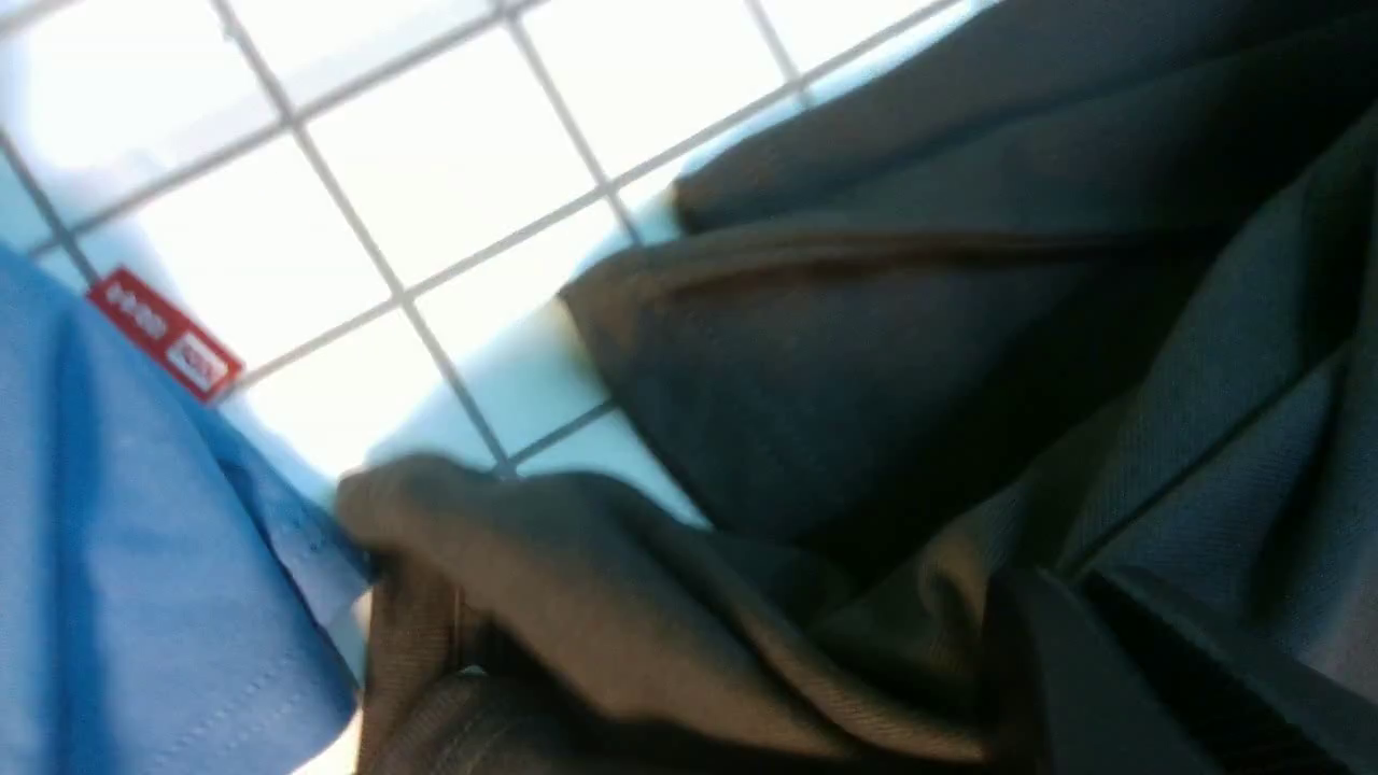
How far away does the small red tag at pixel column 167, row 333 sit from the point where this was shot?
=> 0.18 m from the camera.
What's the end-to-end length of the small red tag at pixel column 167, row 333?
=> Somewhere around 0.03 m.
